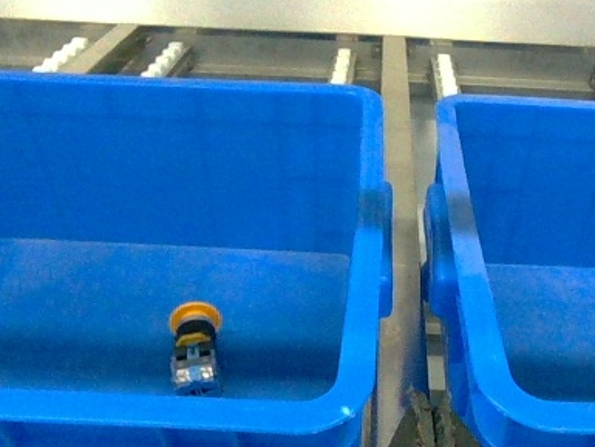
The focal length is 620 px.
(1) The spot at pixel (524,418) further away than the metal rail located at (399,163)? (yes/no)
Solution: no
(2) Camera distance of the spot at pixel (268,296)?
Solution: Somewhere near 52.8 cm.
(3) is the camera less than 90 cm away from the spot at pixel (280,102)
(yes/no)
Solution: yes
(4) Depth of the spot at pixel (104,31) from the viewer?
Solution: 116.7 cm from the camera.
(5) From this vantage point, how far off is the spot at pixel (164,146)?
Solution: Close to 52.9 cm.
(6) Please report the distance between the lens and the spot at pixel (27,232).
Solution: Maybe 60.1 cm.
